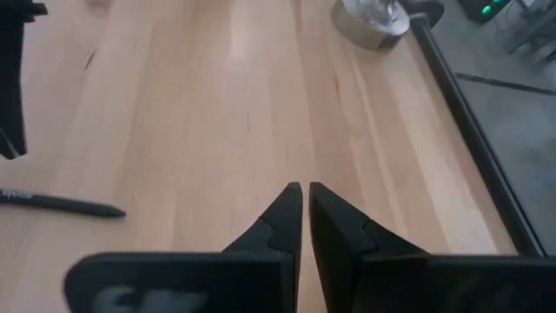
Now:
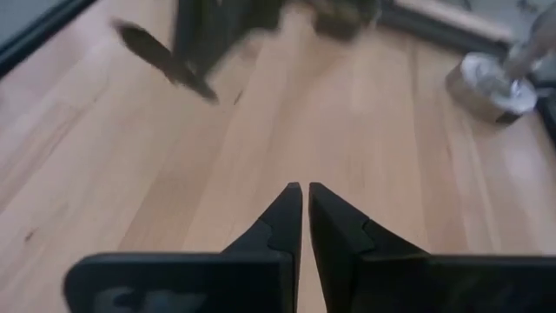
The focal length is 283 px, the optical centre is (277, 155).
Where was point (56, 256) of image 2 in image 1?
out of view
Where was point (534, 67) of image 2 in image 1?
out of view
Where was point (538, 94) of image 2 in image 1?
[410, 15]
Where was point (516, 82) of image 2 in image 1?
[390, 6]
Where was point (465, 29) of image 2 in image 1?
out of view
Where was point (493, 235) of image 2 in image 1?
[380, 156]
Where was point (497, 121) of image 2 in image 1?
[380, 46]
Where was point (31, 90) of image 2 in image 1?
out of view
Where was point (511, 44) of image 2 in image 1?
out of view
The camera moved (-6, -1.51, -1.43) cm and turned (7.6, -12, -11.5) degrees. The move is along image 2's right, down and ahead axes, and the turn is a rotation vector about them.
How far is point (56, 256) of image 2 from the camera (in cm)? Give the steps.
Match in image 1: out of view, so can't triangulate
Estimated depth ≈ 20.9 cm
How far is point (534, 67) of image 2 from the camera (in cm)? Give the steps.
Match in image 1: out of view, so can't triangulate
Estimated depth ≈ 39.9 cm
